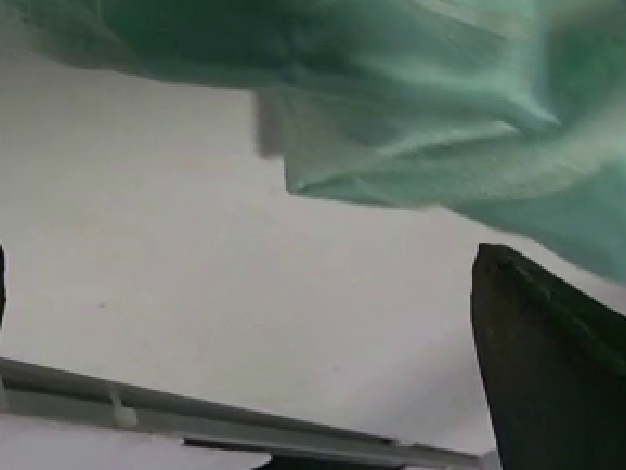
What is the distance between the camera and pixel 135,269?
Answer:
~23.8 centimeters
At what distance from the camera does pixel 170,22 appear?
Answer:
~12.4 centimeters
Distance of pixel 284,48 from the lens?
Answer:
~12.9 centimeters
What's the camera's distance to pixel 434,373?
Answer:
~44.1 centimeters
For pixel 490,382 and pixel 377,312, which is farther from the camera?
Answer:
pixel 377,312
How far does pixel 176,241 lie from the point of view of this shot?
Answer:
~23.2 centimeters
